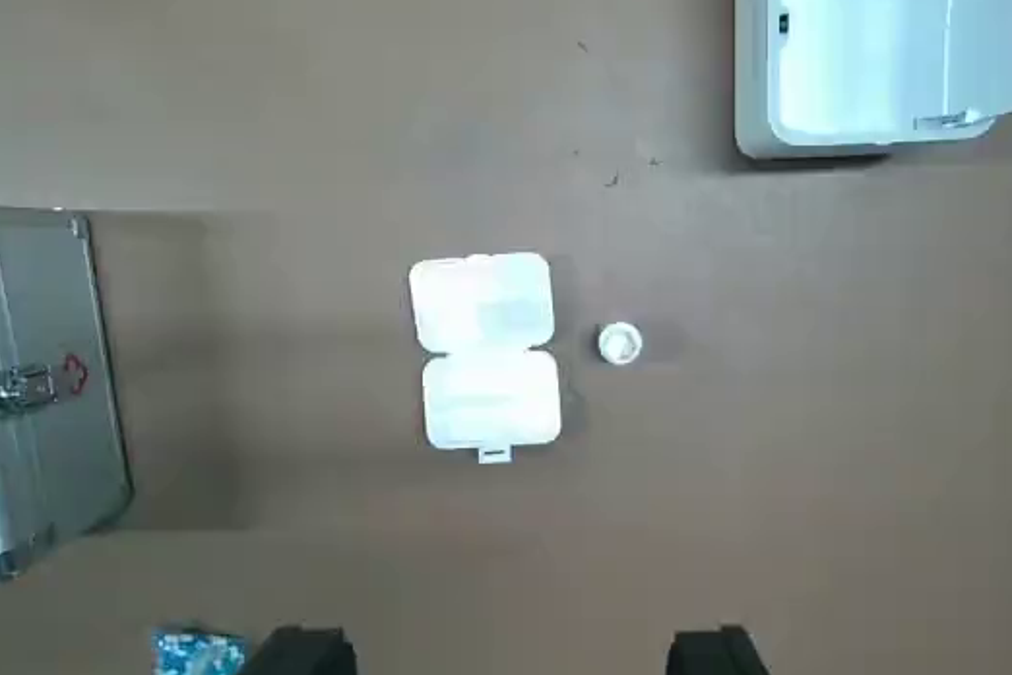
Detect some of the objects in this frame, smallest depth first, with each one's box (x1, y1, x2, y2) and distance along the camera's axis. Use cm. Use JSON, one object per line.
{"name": "white bottle cap", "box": [597, 322, 644, 367], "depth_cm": 58.1}
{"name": "white open box", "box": [409, 252, 562, 464], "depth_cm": 61.6}

